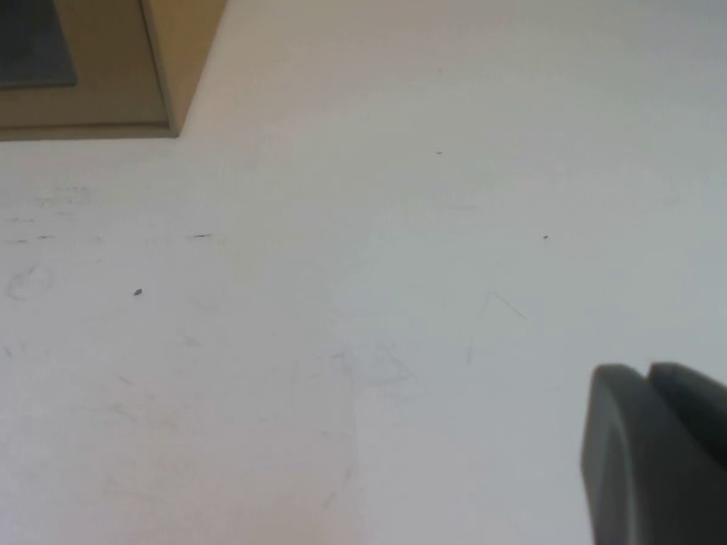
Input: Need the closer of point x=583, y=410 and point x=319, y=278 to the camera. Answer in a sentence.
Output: It's point x=583, y=410.
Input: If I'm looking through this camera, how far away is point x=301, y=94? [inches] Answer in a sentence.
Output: It's roughly 18.6in from the lens.
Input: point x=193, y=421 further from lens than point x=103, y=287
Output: No.
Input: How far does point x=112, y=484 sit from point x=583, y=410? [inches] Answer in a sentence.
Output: It comes to 6.9in.
